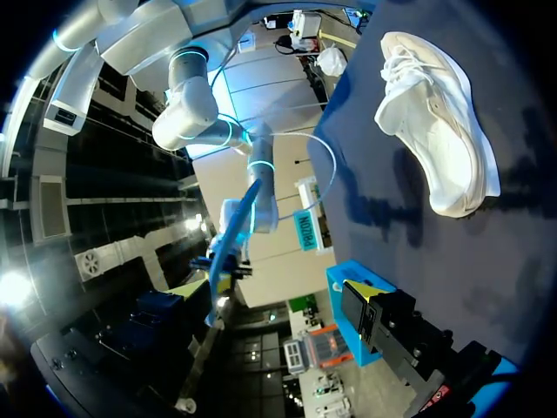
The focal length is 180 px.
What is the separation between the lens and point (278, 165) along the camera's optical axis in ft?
7.288

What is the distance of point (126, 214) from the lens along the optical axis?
3.910m

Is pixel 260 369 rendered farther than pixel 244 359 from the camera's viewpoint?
No

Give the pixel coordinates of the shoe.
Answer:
(439, 122)

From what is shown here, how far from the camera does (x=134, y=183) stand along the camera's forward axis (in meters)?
4.285

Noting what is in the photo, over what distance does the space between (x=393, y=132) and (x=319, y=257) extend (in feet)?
8.428

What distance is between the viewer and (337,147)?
2.115 ft

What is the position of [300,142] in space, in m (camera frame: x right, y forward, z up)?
(0.294, 2.155, 0.878)

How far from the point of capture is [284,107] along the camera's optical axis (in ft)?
6.967

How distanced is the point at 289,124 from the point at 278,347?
7.541 meters

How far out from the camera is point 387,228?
44.4cm

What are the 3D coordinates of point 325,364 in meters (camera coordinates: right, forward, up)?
(0.786, 2.139, -2.429)

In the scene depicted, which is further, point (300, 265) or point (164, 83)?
point (300, 265)

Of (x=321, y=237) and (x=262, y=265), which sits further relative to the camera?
(x=262, y=265)

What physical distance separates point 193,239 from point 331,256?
6.075m

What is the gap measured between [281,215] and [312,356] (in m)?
2.410

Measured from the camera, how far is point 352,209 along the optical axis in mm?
666

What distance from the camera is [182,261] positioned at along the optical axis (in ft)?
19.473
